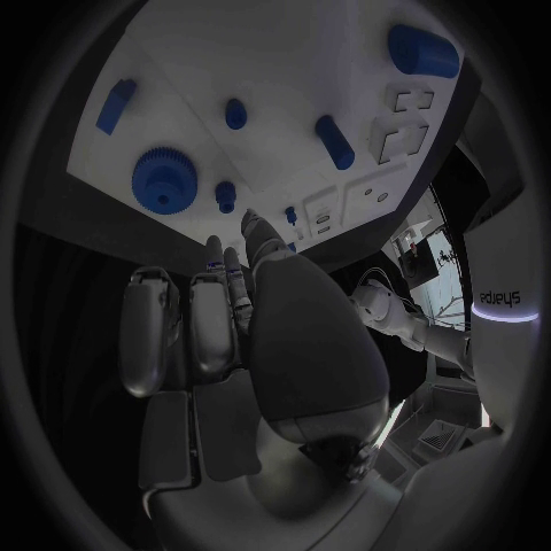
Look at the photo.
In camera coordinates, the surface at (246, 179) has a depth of 13.6 cm.
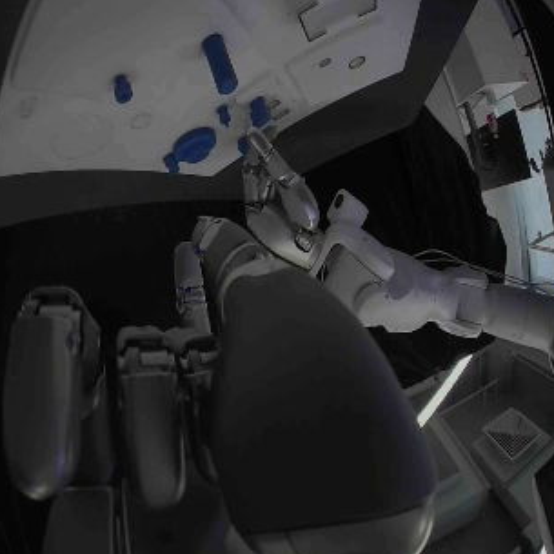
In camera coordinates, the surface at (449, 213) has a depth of 126.1 cm.
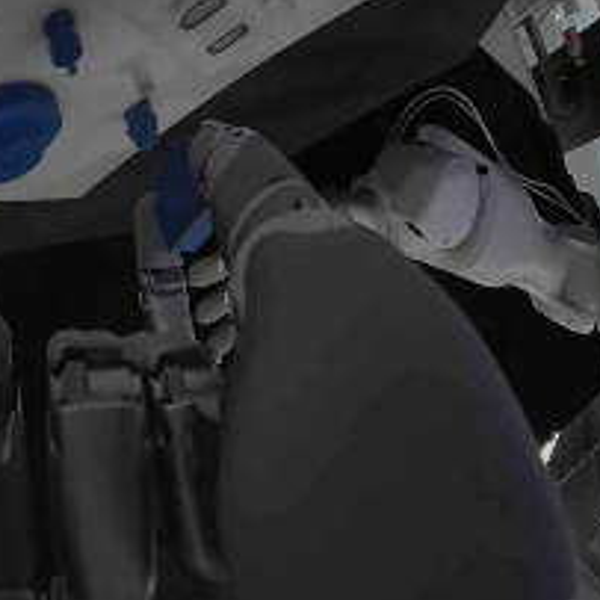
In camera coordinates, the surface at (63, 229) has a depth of 37.8 cm.
